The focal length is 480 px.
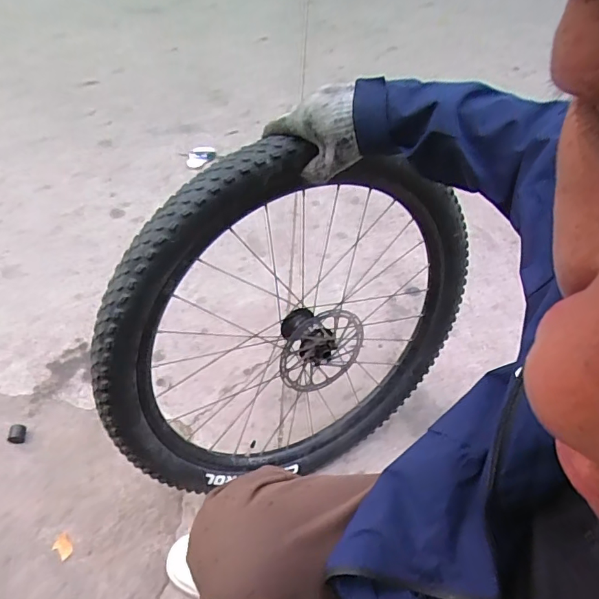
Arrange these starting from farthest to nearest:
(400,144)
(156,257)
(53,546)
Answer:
(53,546) > (156,257) > (400,144)

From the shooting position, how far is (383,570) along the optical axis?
15.52 inches

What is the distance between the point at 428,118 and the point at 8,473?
3.220ft

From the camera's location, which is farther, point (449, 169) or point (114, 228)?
point (114, 228)

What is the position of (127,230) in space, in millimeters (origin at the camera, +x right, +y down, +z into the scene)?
(-492, -197, 1358)

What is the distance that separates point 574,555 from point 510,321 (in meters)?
1.01

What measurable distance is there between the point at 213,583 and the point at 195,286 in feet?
2.99

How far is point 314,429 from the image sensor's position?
1.05 m

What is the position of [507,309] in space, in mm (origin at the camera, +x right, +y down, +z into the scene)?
(530, 26, 1212)

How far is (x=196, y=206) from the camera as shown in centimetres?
55.1

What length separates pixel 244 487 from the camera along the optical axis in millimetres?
442

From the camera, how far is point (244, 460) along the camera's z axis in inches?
33.57

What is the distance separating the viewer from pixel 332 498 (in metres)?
0.45

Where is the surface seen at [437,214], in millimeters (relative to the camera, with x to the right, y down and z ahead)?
(221, -136, 761)

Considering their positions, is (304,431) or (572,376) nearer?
(572,376)

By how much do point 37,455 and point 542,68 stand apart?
2.05 meters

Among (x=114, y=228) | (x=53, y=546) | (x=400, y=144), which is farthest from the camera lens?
(x=114, y=228)

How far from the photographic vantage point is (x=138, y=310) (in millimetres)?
584

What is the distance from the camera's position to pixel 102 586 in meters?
0.82

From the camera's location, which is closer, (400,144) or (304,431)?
(400,144)

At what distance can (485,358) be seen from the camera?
44.68 inches

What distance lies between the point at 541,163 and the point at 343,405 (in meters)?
0.75

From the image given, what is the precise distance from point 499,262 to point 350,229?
419 millimetres
